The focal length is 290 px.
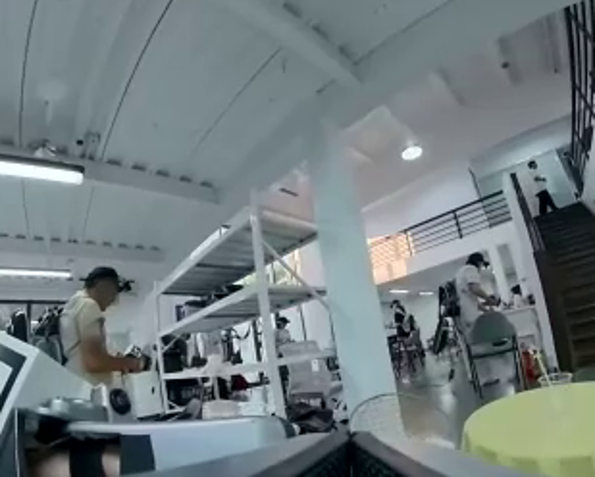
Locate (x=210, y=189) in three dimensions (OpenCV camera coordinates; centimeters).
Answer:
(-91.7, -52.5, 313.4)

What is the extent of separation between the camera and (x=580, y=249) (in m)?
3.285

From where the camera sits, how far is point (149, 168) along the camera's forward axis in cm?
268.8

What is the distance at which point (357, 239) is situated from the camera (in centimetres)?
179.0

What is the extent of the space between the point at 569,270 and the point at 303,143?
4087mm

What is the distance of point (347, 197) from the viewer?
1.895 metres

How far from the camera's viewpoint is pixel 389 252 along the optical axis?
312.76 inches

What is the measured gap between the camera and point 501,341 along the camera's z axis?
2.223 meters

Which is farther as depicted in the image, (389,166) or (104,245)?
(389,166)

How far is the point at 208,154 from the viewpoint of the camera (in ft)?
8.730

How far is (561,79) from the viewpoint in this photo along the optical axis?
4.902 m

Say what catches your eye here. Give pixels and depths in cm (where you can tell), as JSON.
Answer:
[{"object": "table", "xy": [580, 439], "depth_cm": 35.6}, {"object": "cup", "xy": [551, 377]}]

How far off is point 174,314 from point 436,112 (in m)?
7.846

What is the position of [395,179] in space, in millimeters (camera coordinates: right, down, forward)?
(2775, -1760, 8106)

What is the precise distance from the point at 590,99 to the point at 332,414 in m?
5.036

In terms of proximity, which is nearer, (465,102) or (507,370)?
(507,370)

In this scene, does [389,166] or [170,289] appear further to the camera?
[389,166]

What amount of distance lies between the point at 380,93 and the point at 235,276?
6.274ft
